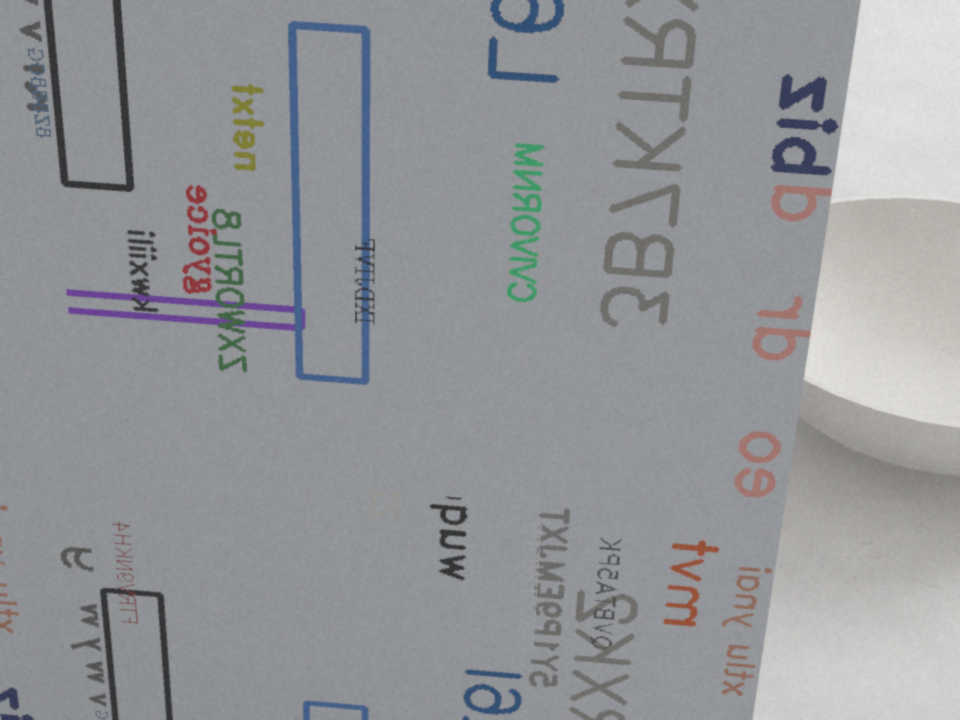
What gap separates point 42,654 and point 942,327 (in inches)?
16.87

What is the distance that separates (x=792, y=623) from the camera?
2.010 feet

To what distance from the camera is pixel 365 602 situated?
0.446m

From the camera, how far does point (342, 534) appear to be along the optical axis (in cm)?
43.6

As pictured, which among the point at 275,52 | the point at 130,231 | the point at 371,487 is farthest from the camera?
the point at 371,487

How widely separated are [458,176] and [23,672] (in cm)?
18.1

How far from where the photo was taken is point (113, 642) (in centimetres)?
46.0

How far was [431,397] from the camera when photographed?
1.356 ft

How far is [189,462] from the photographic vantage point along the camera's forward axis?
1.407 feet

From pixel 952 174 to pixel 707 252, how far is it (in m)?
0.545

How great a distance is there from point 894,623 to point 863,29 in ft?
1.705

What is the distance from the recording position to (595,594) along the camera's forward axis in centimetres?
43.9

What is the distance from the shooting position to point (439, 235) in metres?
0.392

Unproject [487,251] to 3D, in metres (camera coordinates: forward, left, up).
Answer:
(0.393, -0.002, 0.023)

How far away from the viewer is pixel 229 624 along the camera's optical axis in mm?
454

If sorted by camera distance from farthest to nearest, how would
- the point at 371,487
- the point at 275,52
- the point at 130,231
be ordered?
the point at 371,487 > the point at 130,231 > the point at 275,52

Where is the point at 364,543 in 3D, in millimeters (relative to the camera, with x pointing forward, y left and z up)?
(437, 27, -43)

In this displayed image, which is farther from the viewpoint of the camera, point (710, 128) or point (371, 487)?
point (371, 487)

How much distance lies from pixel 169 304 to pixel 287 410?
0.036 meters

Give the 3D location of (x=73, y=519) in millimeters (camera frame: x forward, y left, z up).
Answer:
(441, 96, -38)

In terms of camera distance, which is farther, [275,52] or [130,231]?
[130,231]

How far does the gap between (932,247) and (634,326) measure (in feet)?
1.324

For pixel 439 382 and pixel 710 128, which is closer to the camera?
pixel 710 128
